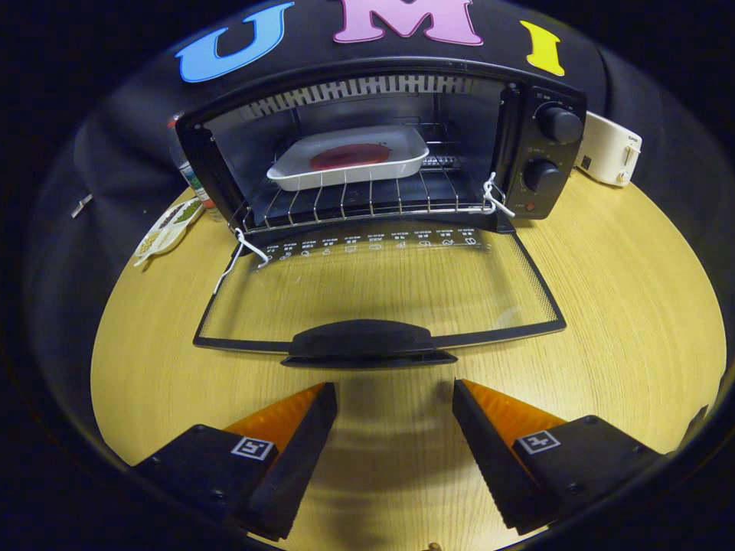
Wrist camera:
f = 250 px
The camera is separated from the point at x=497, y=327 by 16.2 cm.
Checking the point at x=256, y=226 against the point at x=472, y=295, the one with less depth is the point at x=472, y=295.
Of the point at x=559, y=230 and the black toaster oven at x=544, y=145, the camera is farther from the point at x=559, y=230.
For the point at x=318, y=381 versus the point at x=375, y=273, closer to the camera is the point at x=318, y=381.
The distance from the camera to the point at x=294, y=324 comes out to 18.9 cm.
